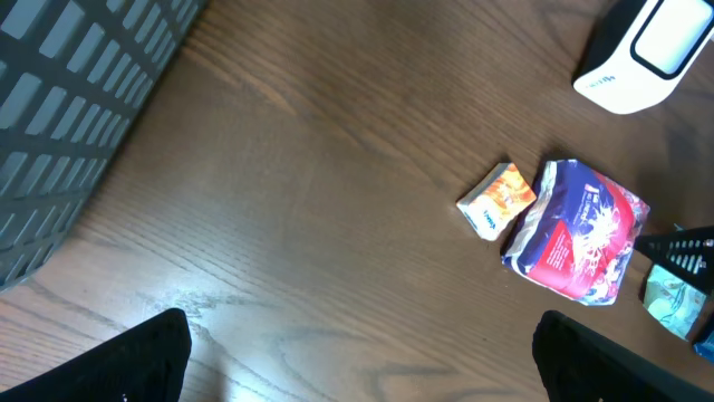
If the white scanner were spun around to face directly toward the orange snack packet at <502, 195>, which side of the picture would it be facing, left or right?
left
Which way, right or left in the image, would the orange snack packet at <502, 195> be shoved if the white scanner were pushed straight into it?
left
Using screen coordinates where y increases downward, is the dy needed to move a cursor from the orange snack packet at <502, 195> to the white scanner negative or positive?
negative
